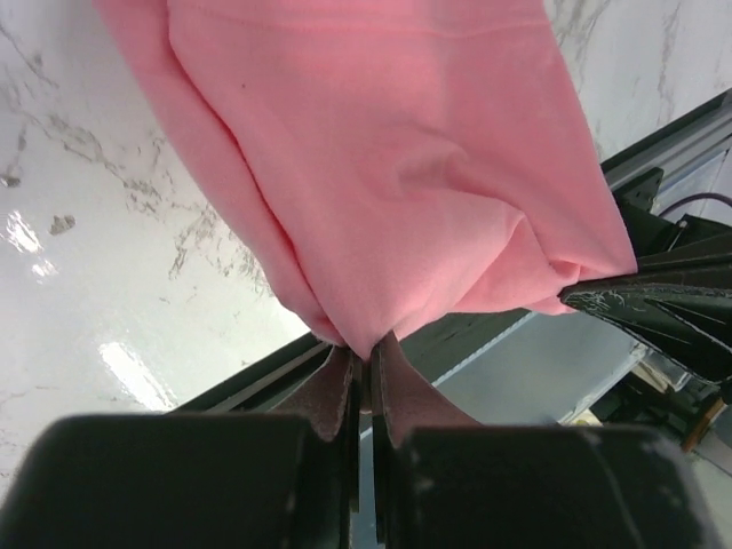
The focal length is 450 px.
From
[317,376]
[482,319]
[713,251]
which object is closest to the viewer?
[317,376]

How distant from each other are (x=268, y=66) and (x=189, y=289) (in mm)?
129

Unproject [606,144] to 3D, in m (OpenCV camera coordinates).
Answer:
(0.227, -0.128, 0.431)

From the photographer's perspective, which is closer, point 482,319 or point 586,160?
point 586,160

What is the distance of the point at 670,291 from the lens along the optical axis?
0.19 metres

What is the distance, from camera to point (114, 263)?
0.701 feet

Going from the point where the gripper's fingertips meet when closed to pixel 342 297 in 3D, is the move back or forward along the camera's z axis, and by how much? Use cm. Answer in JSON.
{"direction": "back", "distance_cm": 1.8}

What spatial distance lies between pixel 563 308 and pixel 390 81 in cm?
14.0

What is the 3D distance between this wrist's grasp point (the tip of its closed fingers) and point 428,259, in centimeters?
3.2

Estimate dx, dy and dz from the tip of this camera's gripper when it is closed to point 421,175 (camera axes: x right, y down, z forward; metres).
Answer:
(0.024, -0.064, 0.054)

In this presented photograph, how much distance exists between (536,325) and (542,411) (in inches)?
10.42

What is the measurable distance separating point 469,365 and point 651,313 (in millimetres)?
294

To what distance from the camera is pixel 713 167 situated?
63.6cm

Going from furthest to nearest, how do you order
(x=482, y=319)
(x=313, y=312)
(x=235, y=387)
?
(x=482, y=319) → (x=235, y=387) → (x=313, y=312)

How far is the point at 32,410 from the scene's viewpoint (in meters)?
0.23

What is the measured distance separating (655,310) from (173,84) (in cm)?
22.3

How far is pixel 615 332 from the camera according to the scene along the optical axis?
758mm

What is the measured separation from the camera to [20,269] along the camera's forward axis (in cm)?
19.1

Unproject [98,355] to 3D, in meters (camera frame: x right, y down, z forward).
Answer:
(-0.144, 0.041, 0.233)

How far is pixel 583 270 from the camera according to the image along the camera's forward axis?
207mm

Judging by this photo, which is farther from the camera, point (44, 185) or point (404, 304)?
point (44, 185)

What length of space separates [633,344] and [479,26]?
0.84 meters

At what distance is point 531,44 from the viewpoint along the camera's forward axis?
222 mm

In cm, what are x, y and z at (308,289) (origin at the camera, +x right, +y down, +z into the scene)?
(-2.0, 0.4, 13.9)

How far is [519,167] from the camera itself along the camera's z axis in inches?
8.71

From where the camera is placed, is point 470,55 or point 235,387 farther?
point 235,387

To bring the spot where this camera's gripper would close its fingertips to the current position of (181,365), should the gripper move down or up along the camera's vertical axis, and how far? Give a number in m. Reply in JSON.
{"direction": "down", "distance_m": 0.035}
